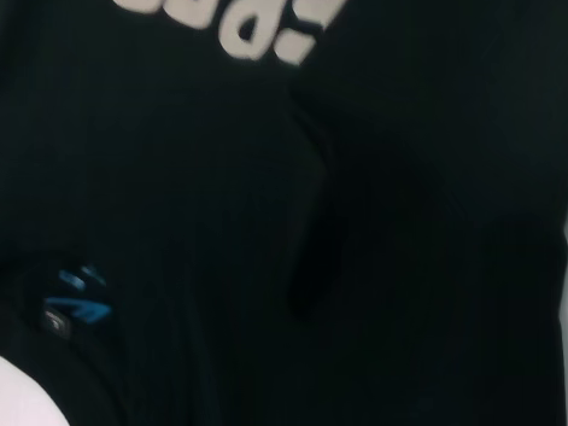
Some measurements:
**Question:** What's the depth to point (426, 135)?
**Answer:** About 276 millimeters.

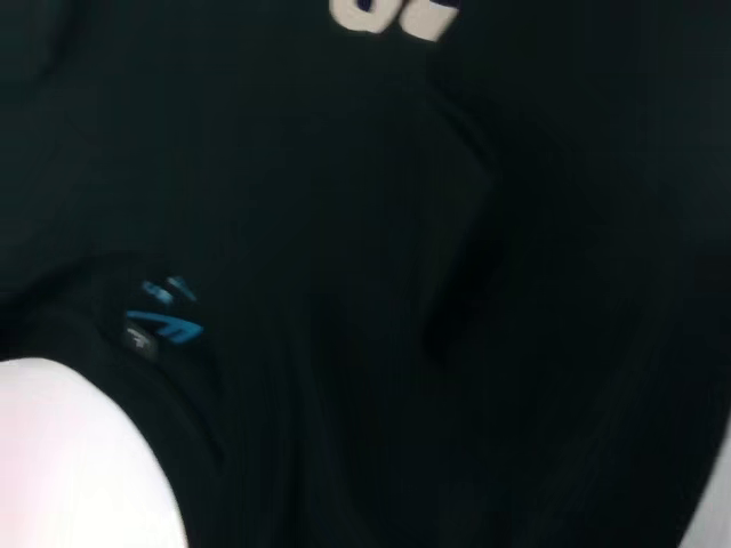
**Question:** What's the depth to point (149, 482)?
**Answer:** About 272 millimeters.

